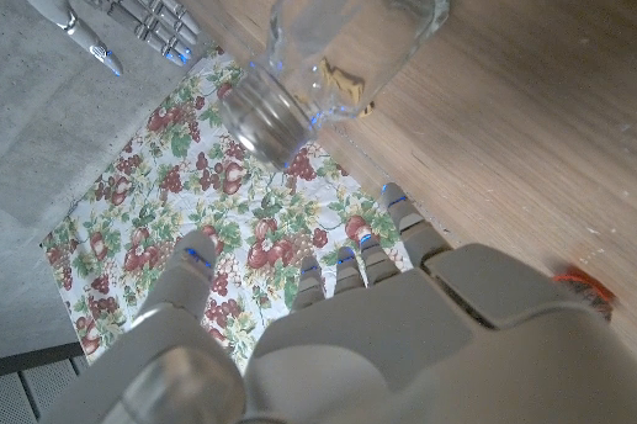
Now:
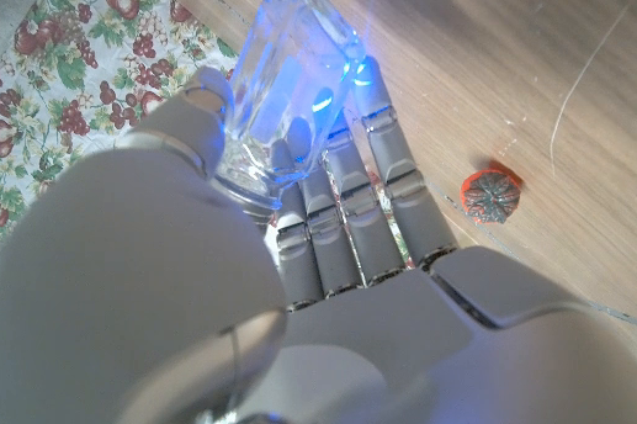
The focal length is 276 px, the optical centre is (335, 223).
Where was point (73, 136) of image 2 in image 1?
[169, 193]
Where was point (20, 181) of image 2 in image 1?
[122, 226]
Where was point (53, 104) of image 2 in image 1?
[161, 167]
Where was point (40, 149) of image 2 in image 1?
[143, 201]
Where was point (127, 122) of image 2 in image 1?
[211, 185]
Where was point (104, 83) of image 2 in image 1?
[201, 153]
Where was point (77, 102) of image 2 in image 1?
[178, 167]
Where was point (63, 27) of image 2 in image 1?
[182, 112]
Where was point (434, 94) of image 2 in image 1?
[500, 191]
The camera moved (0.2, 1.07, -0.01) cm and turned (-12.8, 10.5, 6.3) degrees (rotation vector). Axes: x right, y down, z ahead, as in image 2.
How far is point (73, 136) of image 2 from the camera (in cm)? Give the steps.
In image 1: (169, 193)
Lens distortion: small, but non-square pixels can throw off triangulation
Estimated depth: about 70.3 cm
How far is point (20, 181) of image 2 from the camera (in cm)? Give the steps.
In image 1: (122, 226)
Lens distortion: small
With the camera's turn undone = (122, 226) rotated by (12.8, -10.5, -6.3) degrees = (21, 190)
Parallax in y = 190 - 181 = 9 px, too small to triangulate
Estimated depth: about 71.8 cm
